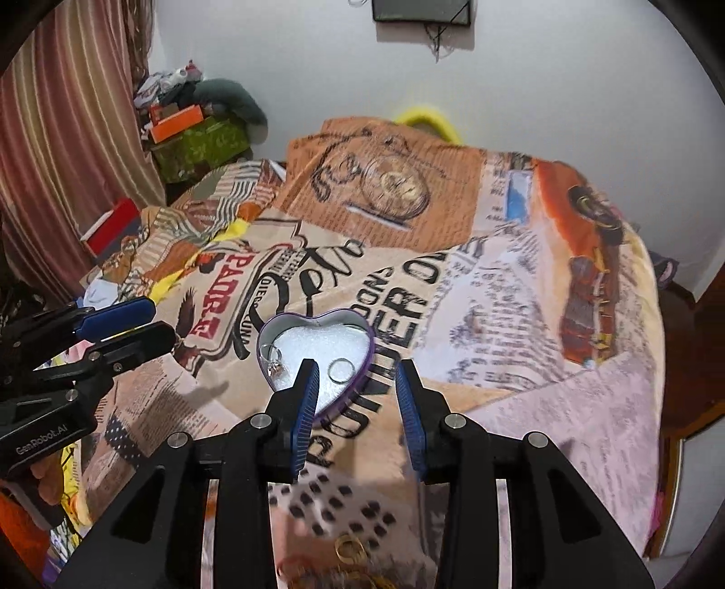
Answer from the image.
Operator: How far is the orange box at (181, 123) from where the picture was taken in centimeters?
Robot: 98.5
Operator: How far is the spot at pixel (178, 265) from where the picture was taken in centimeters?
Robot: 63.0
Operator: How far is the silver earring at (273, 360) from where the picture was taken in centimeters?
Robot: 23.2
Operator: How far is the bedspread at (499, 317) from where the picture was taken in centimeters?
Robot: 25.1
